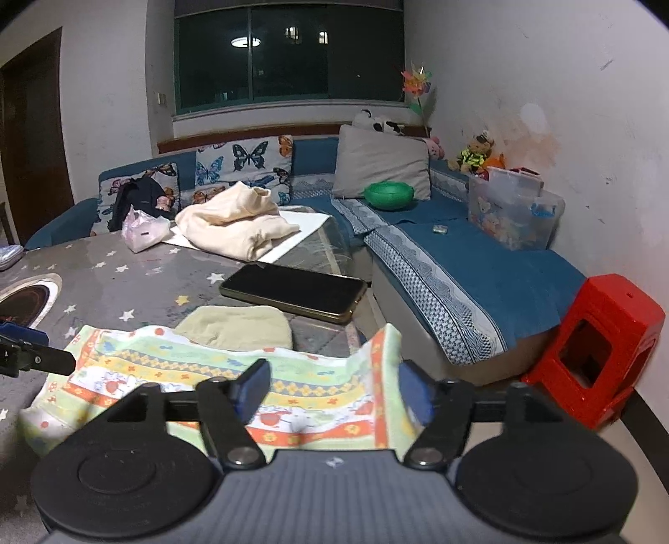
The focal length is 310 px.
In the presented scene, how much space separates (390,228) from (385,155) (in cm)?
69.2

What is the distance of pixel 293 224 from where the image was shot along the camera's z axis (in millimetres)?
504

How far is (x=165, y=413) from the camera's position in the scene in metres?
0.076

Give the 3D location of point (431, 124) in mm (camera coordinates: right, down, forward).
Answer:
(753, -1287, 2095)

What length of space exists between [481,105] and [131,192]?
204.2cm

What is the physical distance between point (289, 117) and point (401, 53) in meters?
1.251

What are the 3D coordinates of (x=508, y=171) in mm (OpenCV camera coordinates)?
(737, -499, 1101)

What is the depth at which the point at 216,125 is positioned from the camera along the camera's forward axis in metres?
2.161

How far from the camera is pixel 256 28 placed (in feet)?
6.284

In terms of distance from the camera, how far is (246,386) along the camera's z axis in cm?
9.7

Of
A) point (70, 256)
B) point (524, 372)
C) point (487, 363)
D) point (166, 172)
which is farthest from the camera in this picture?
point (166, 172)

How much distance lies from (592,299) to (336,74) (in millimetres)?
2591

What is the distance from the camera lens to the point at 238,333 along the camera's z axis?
27.3 cm

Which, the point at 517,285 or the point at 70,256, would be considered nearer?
the point at 70,256

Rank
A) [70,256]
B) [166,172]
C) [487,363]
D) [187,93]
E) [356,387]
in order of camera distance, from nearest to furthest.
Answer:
[356,387] → [70,256] → [487,363] → [166,172] → [187,93]

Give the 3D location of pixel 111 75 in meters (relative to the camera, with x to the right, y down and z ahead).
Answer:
(-1.548, -1.482, 1.338)

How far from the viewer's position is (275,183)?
5.776 ft

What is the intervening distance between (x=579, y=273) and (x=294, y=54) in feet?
8.661

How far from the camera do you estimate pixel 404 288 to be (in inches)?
41.62

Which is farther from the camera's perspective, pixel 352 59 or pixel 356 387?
pixel 352 59

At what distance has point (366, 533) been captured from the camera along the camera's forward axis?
36 millimetres

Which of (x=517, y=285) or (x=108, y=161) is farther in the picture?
(x=108, y=161)

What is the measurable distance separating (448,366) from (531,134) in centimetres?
119.6
